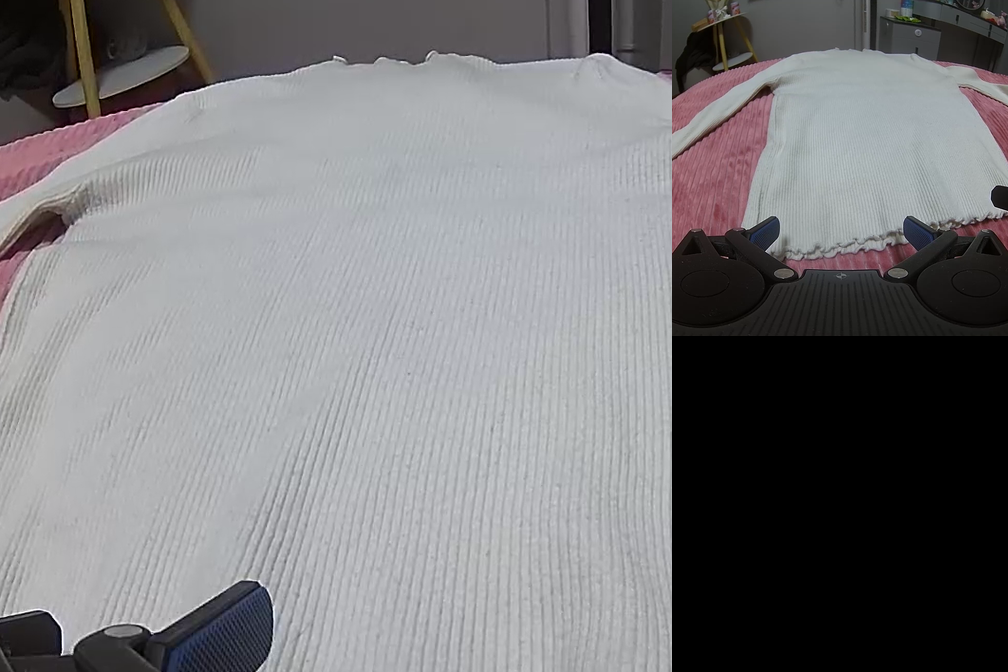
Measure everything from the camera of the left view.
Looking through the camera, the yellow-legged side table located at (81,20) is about 150 cm away.
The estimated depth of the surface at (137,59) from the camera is 180 cm.
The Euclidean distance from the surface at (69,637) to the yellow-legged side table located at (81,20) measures 163 cm.
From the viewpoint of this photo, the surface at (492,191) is 37 cm away.
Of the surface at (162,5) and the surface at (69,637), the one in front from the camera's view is the surface at (69,637).
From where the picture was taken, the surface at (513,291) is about 30 cm away.
